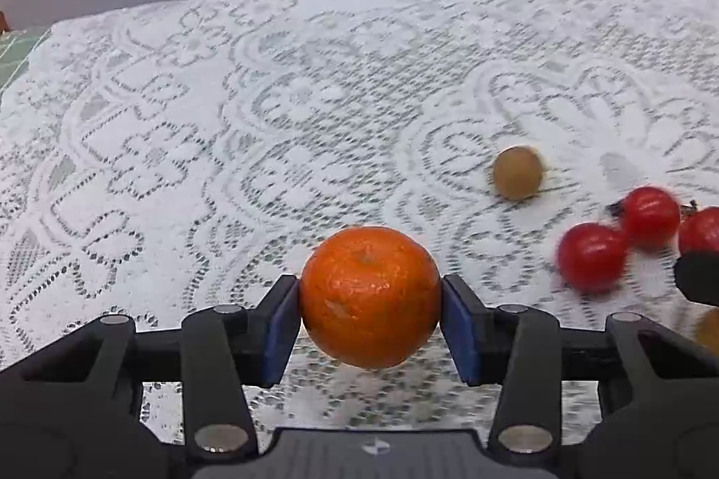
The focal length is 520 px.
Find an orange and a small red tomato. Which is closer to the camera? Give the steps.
Orange: at (370, 288), depth ≈ 13.4 cm
Small red tomato: at (590, 259), depth ≈ 20.0 cm
Comparison: 13.4 < 20.0
Answer: orange
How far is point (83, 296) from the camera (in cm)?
22.0
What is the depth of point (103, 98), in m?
0.353
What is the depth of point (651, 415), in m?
0.059
